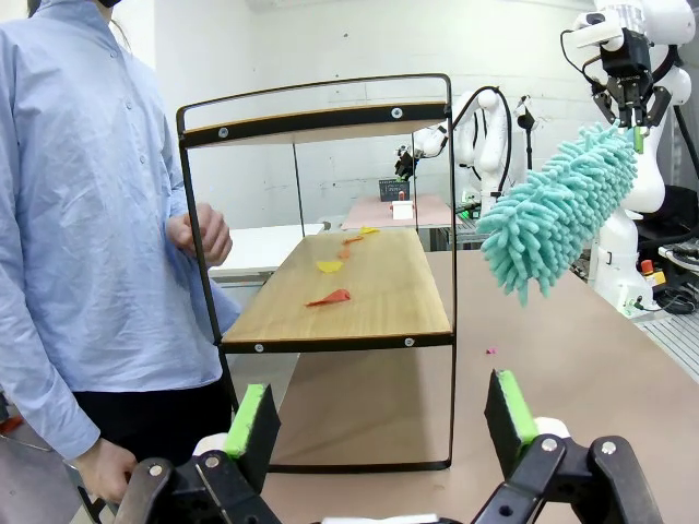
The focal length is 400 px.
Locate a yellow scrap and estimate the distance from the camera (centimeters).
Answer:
(329, 266), 50.7 centimeters

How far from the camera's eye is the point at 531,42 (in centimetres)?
308.6

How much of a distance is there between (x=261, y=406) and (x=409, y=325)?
8.73 inches

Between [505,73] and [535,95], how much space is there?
0.36 meters

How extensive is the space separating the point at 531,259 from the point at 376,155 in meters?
3.34

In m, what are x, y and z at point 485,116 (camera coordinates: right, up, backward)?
(0.707, 0.790, -1.875)

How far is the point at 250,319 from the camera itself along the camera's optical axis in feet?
1.22

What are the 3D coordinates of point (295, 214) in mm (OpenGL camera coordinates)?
(-506, 502, -3662)

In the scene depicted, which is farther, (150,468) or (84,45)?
(84,45)

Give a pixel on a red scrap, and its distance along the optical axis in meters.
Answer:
[331,297], 0.407 meters

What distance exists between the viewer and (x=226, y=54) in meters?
2.54

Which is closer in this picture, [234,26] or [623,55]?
[623,55]

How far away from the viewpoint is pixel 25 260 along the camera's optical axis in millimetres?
339

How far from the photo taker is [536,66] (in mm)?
3148

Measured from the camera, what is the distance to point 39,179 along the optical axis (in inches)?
12.94

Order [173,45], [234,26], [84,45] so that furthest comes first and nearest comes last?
[234,26] > [173,45] > [84,45]

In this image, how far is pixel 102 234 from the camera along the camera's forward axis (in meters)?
0.40

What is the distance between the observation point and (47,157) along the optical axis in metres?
0.33

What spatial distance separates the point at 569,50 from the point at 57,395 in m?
4.28
